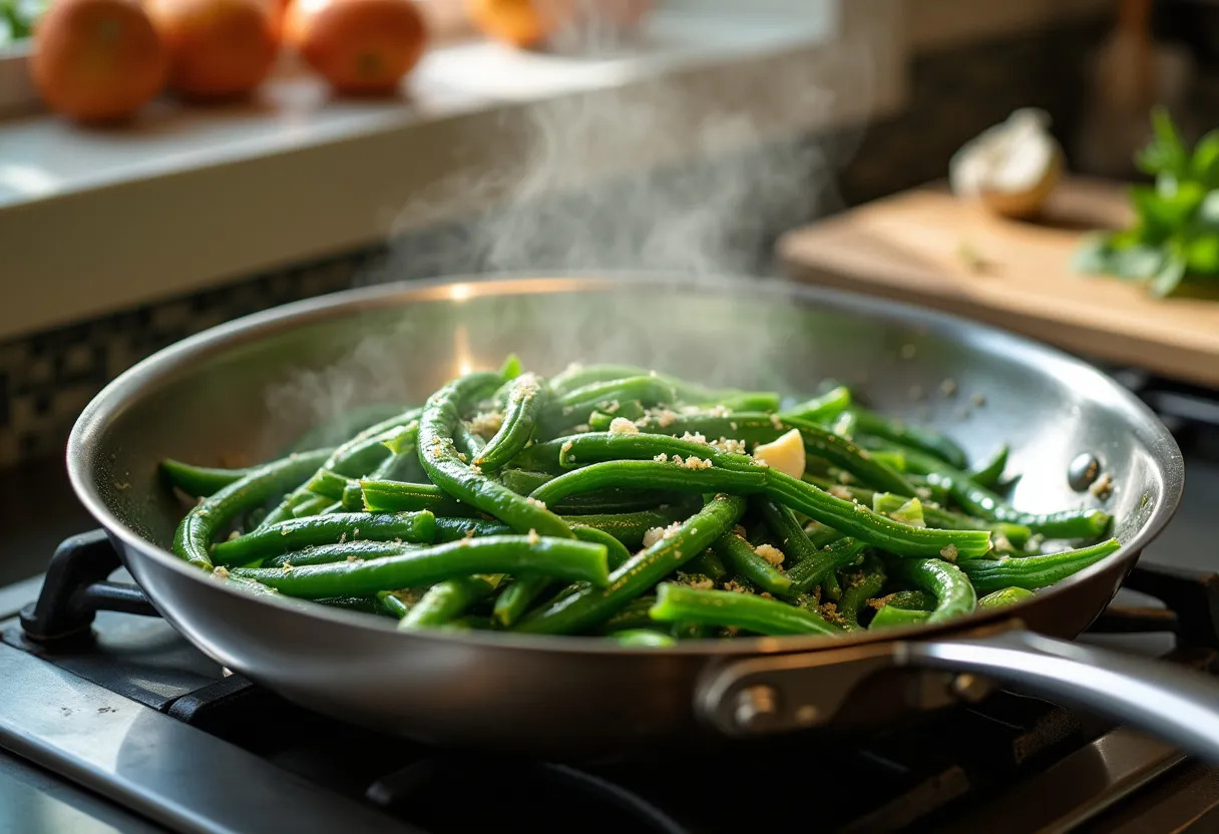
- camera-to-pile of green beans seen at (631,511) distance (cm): 54.6
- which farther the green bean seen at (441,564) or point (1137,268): point (1137,268)
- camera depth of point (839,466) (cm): 59.2
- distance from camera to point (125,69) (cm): 76.3
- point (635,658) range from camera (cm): 44.3
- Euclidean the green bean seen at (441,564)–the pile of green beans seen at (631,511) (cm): 6.7
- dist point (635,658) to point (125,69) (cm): 40.6
